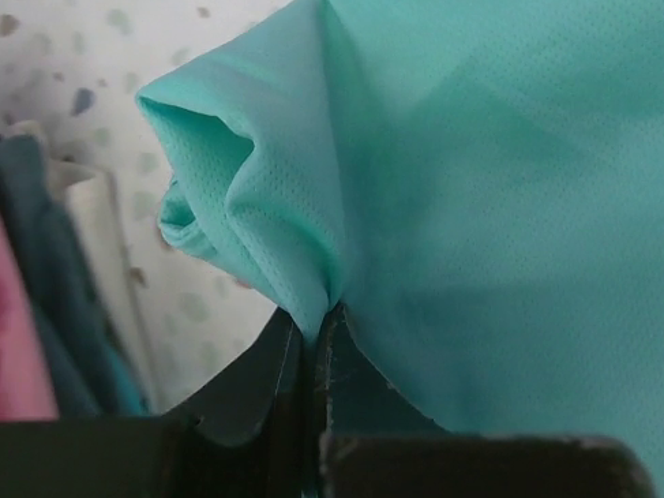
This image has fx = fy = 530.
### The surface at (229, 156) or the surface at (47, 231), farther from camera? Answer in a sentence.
The surface at (47, 231) is the farther one.

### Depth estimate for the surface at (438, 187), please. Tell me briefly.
Close to 15.8 cm.

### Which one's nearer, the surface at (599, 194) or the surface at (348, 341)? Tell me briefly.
The surface at (348, 341).

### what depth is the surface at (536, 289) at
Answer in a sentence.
The surface at (536, 289) sits about 14.8 cm away.

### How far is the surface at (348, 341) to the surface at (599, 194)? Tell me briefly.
Around 7.9 cm.

